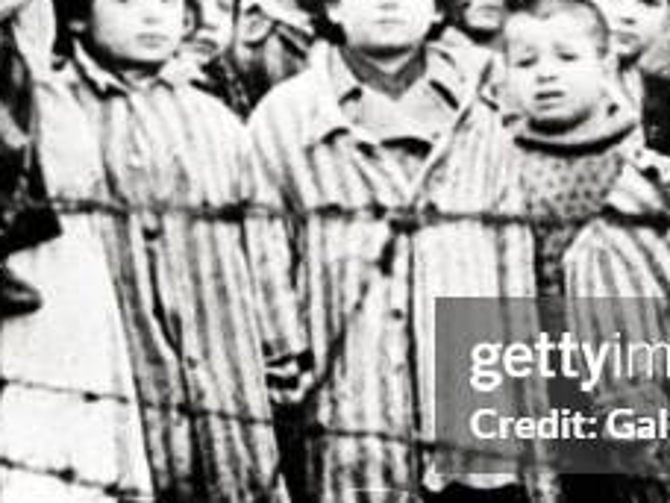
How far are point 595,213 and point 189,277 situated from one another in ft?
2.36

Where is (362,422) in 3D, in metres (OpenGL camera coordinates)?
(0.04, -0.27, -3.18)

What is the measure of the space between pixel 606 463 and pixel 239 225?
73cm

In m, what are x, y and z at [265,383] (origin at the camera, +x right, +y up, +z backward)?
(-0.11, -0.22, -3.26)

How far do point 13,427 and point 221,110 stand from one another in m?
0.70

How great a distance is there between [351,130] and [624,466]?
2.23 feet

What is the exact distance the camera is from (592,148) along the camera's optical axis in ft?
9.89

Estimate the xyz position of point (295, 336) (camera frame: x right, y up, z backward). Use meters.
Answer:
(-0.06, -0.14, -3.22)

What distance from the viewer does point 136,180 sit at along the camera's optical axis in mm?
3387

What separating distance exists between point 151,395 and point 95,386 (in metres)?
0.11

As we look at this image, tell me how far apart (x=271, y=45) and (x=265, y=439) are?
65cm

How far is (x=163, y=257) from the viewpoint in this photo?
11.0ft

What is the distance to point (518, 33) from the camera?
120 inches

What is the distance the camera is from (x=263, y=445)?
3.30 m

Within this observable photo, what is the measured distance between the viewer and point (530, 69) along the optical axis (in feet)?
9.96

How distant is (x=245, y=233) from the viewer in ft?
10.7

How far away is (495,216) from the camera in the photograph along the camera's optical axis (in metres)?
2.74

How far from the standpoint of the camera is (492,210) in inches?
120
